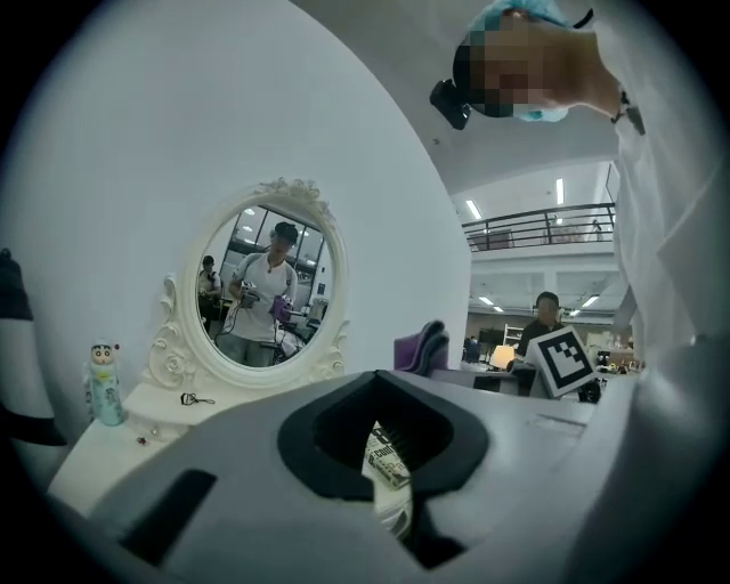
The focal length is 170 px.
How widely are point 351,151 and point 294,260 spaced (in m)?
0.589

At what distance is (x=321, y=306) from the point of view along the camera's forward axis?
647 millimetres

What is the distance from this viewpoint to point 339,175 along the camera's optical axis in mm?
645

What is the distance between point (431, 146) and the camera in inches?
134.72

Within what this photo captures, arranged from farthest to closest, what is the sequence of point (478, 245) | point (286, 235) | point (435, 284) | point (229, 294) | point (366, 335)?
point (478, 245) → point (435, 284) → point (366, 335) → point (286, 235) → point (229, 294)

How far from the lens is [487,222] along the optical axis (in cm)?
342.4

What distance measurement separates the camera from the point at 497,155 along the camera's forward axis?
2829 millimetres

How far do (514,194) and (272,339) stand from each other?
18.500 ft

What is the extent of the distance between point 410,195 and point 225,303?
3.561ft

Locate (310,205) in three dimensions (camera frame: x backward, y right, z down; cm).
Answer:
(-55.8, -20.9, -30.0)

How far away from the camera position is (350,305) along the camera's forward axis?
689 millimetres

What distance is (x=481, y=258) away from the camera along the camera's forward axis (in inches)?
127.31

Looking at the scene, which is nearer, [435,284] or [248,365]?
[248,365]

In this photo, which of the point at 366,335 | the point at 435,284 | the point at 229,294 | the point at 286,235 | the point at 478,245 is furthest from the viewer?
the point at 478,245

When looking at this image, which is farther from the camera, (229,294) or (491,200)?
(491,200)

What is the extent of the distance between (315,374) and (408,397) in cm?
61.7

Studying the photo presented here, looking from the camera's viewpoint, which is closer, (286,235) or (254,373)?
(254,373)

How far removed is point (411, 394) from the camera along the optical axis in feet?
0.252

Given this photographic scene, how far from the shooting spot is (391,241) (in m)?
0.856

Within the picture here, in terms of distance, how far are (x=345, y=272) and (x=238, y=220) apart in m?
0.415

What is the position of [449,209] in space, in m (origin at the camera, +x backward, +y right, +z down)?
(-1.414, 0.734, -0.746)

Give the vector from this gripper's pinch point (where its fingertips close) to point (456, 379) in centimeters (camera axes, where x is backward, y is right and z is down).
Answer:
(-5.5, 8.7, 4.4)

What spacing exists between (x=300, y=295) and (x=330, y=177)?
0.488 m

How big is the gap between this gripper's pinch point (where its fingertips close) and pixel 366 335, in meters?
0.653

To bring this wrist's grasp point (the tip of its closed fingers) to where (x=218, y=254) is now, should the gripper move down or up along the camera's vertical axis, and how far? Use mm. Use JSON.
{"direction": "up", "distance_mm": 164}

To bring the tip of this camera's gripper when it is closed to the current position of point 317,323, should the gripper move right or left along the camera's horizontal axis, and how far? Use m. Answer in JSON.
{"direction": "left", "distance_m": 0.207}

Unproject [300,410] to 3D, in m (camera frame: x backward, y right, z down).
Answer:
(-0.064, -0.031, 0.053)
